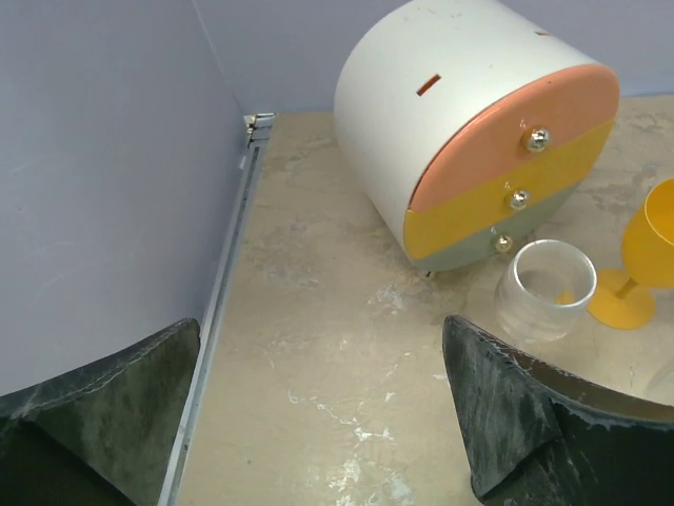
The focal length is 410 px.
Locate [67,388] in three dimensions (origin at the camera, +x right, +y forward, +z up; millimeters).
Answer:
(-57, 85, -27)

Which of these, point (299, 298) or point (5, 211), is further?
point (299, 298)

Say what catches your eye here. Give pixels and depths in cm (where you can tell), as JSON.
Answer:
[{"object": "stemless clear glass", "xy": [544, 290]}, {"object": "round white drawer box", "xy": [463, 116], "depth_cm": 30.9}, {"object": "orange goblet", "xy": [648, 258], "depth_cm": 34.5}]

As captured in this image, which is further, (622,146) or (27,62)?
(622,146)

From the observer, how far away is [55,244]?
1.106 ft

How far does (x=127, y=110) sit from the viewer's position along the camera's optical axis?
0.428 meters

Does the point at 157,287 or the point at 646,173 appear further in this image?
the point at 646,173

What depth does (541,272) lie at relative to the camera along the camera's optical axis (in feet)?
1.103

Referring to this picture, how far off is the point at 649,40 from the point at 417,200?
502 mm

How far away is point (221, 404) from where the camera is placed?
1.549ft

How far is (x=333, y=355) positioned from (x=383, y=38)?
0.339 metres

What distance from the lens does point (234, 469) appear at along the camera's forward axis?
1.425ft

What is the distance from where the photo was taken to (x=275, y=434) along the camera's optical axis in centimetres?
44.6

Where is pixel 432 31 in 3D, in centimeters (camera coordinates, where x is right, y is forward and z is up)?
(8.0, 35.9, 19.9)

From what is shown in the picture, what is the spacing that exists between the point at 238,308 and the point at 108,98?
0.907ft

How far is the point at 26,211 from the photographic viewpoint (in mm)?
312

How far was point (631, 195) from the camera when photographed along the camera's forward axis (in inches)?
20.88

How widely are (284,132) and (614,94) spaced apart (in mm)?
477
